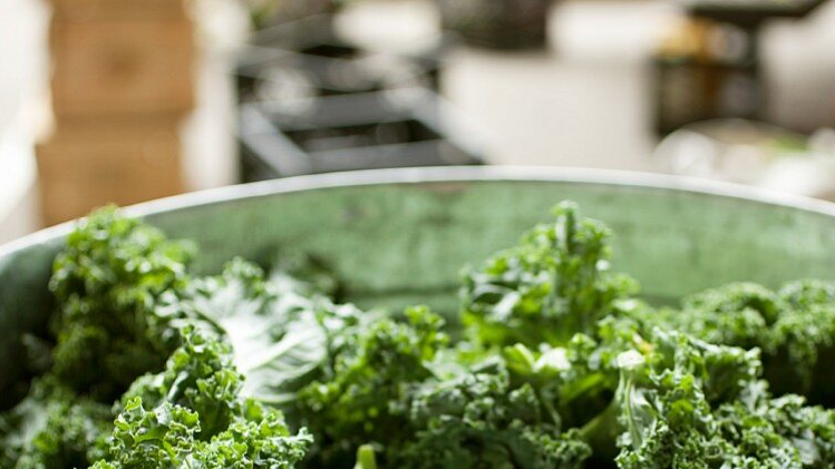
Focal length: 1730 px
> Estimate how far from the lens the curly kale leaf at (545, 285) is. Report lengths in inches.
approximately 29.3 in
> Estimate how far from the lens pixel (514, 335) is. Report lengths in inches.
approximately 29.5 in
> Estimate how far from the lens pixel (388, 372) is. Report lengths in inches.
approximately 28.4 in
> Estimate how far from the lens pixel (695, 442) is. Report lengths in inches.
approximately 25.3 in
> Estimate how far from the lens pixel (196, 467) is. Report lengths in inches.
approximately 23.9 in
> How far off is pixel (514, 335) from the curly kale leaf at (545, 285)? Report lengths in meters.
approximately 0.025 m
